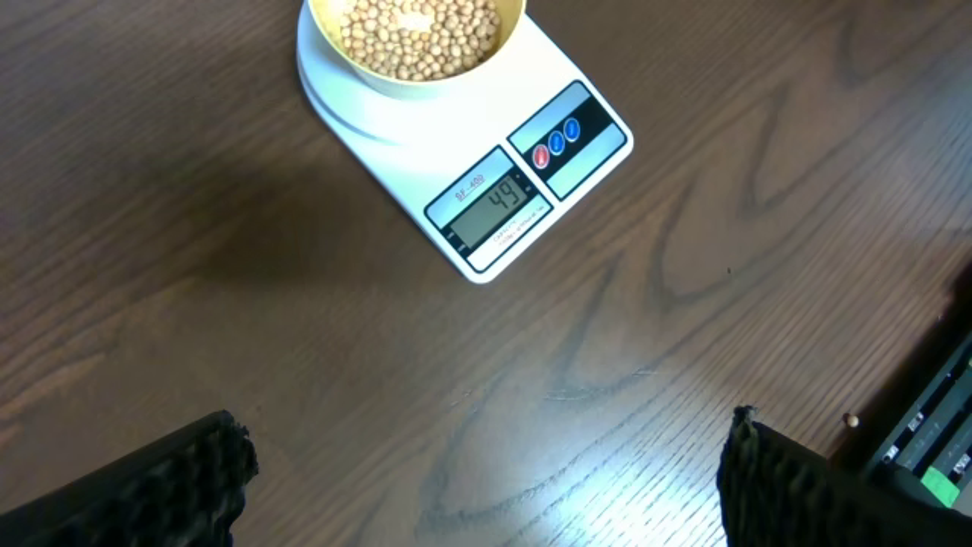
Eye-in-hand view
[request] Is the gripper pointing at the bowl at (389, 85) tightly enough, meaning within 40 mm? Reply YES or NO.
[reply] NO
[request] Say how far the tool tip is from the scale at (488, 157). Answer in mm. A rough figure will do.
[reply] 251 mm in a straight line.
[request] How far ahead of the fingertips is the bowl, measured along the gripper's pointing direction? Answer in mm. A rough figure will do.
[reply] I'd say 215 mm.
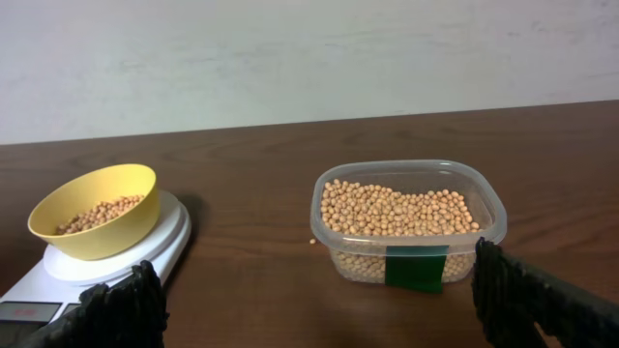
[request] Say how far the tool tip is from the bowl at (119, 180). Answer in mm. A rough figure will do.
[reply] 355 mm in a straight line.
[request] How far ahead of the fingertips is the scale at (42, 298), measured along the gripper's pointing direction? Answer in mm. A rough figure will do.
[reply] I'd say 145 mm.
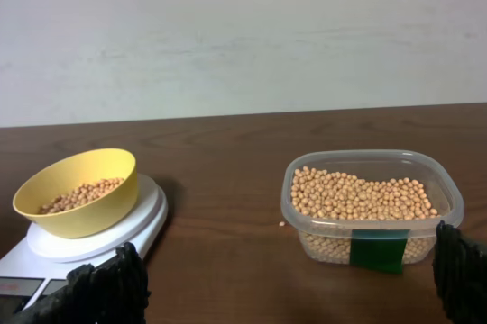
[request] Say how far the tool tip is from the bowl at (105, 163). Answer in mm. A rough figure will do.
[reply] 348 mm in a straight line.
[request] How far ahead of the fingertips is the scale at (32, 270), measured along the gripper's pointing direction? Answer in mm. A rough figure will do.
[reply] I'd say 146 mm.
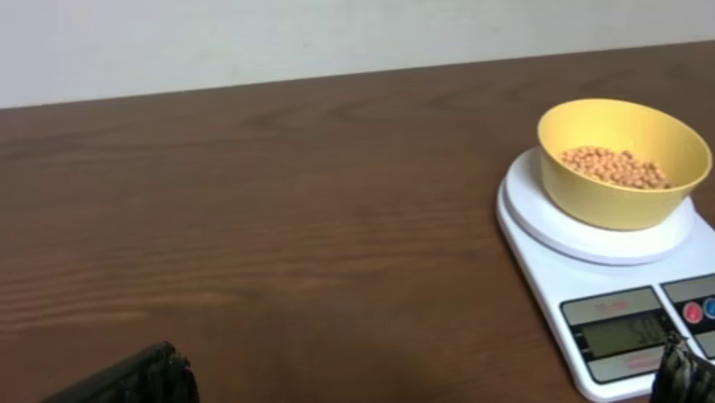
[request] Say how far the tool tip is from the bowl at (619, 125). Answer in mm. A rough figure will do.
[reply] 346 mm in a straight line.
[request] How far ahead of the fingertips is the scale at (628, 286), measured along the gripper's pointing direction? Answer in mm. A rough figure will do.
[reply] I'd say 193 mm.
